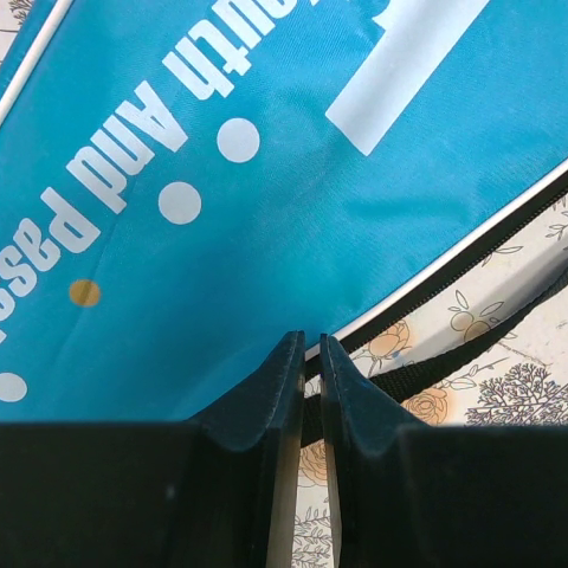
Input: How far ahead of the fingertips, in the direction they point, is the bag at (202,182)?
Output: about 1.6 in
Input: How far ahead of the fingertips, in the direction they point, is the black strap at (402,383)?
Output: about 0.6 in
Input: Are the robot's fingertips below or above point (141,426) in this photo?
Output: above
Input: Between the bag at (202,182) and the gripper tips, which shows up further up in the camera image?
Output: the bag at (202,182)
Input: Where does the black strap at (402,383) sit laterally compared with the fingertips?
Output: right by 1.5 in
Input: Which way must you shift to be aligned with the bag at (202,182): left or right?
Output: left
